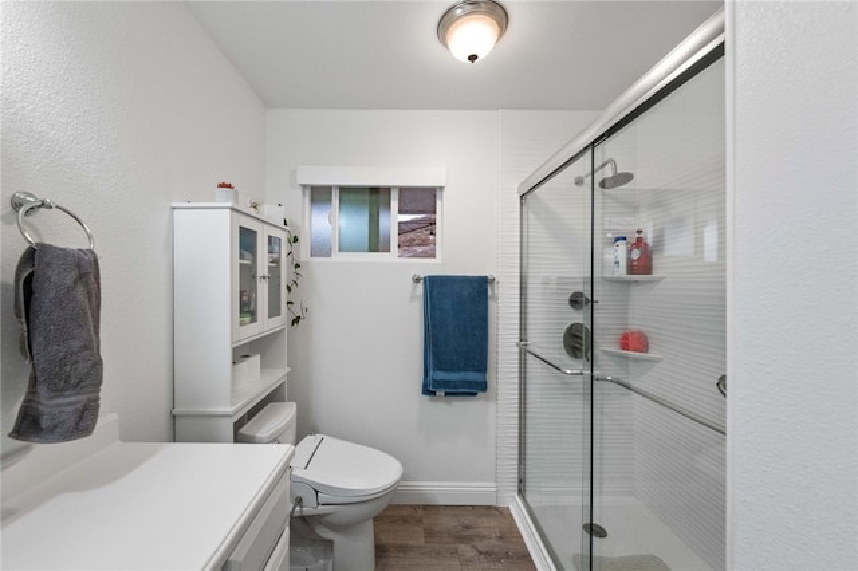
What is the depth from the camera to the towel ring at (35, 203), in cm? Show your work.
Edges: (11, 196), (94, 248)
True size across the view ≈ 21.0 cm
Apparent size = √((94 − 11)² + (248 − 196)²) = 98 px
Focal length ≈ 340 px
Distance = focal length × true size ÷ apparent size = 340 × 21.0 ÷ 98 = 72.9 cm
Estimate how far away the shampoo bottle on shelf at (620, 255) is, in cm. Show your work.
Edges: (620, 235), (619, 275)
True size across the view ≈ 13.6 cm
Apparent size = √((620 − 619)² + (275 − 235)²) = 40 px
Distance = focal length × true size ÷ apparent size = 340 × 13.6 ÷ 40 = 115.6 cm
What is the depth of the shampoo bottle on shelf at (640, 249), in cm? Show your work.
Edges: (639, 229), (639, 275)
True size across the view ≈ 14.8 cm
Apparent size = 275 − 229 = 46 px
Distance = focal length × true size ÷ apparent size = 340 × 14.8 ÷ 46 = 109.4 cm
